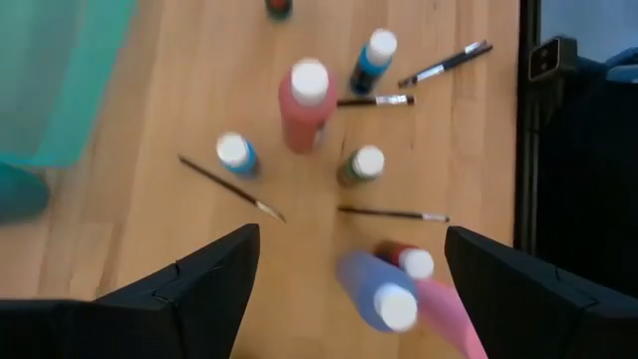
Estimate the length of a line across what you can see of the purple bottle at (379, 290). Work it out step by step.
Actual span ≈ 4.7 cm
Edges: (356, 306), (405, 274)
Span in pixels = √((405 − 356)² + (306 − 274)²) = 59 px
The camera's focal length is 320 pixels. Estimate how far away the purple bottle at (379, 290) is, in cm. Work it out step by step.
Distance = focal length × actual span ÷ span in pixels = 320 × 4.7 ÷ 59 = 25.5 cm
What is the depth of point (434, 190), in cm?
40.7
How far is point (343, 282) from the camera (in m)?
0.331
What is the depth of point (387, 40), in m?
0.314
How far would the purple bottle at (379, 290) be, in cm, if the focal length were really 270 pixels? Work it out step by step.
Distance = focal length × actual span ÷ span in pixels = 270 × 4.7 ÷ 59 = 21.5 cm
